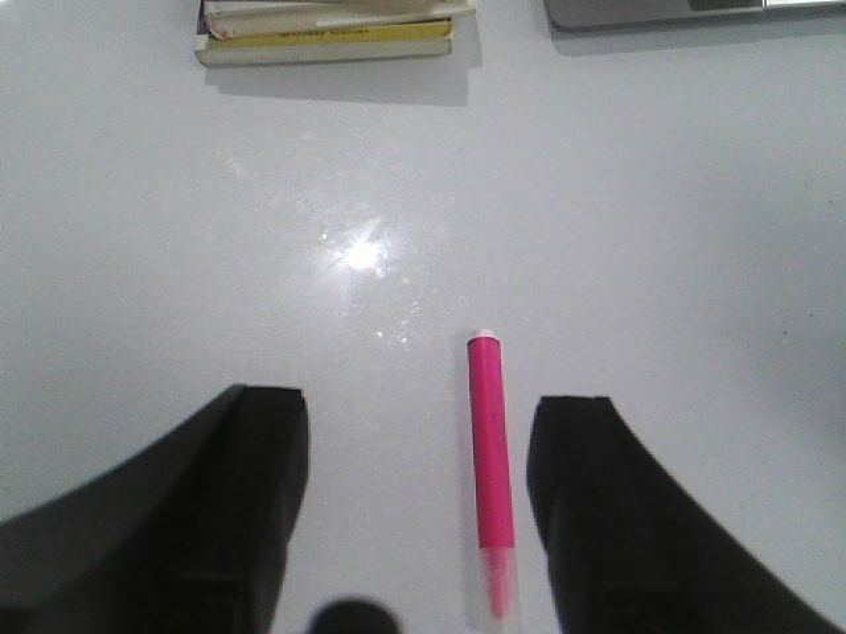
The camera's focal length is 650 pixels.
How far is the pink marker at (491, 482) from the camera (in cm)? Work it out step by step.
Actual size ≈ 1.4 cm
Edges: (477, 483), (510, 481)
Size in the image = sqrt((510 - 477)^2 + (483 - 481)^2) = 33 px
Distance from the camera = focal length * actual size / size in the image = 650 * 1.4 / 33 = 27.6 cm
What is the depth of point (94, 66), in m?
0.402
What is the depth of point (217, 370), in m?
0.318
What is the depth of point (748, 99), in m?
0.378
